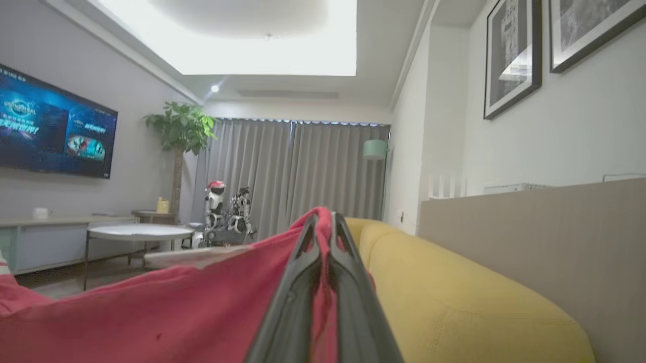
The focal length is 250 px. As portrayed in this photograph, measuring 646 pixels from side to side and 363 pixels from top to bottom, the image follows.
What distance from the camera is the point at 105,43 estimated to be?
2338 millimetres

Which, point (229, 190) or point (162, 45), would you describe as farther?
point (229, 190)

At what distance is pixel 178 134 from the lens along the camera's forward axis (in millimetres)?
3159

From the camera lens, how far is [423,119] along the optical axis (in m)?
1.767

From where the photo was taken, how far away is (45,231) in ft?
5.794

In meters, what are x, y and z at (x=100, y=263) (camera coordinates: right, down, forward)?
(-2.199, 0.614, 2.393)

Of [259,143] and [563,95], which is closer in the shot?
[563,95]

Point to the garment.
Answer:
(177, 313)

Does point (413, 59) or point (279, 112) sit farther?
point (279, 112)

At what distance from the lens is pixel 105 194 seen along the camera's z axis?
255.5 centimetres

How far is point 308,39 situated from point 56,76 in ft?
7.293

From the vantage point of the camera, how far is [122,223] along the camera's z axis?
7.708ft

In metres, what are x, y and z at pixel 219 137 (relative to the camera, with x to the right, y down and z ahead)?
(-1.694, -1.051, 4.051)

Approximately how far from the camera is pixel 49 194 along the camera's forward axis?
79.54 inches

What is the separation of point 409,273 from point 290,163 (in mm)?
3378

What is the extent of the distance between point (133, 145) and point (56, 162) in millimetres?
892

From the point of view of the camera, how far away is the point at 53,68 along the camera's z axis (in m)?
1.954

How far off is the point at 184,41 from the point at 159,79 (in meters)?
0.851
